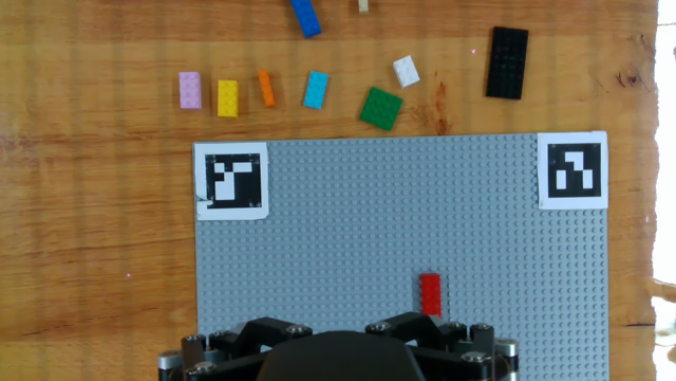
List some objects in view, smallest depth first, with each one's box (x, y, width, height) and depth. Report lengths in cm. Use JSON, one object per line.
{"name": "pink lego brick", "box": [180, 72, 22, 37], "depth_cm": 42.1}
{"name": "yellow lego brick", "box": [218, 80, 21, 37], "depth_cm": 42.2}
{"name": "orange lego brick", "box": [259, 70, 17, 37], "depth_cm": 42.3}
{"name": "white lego brick", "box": [394, 55, 25, 33], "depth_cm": 42.6}
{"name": "light blue lego brick", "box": [304, 71, 24, 38], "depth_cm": 42.9}
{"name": "red lego brick", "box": [420, 273, 22, 45], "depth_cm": 43.0}
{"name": "black and white marker", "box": [193, 143, 76, 77], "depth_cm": 43.0}
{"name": "black lego brick", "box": [486, 26, 42, 73], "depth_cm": 43.2}
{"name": "green lego brick", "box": [360, 88, 42, 42], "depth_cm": 43.2}
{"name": "gray lego baseplate", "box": [195, 134, 414, 247], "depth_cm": 43.4}
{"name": "black and white marker", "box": [538, 131, 70, 79], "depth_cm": 43.6}

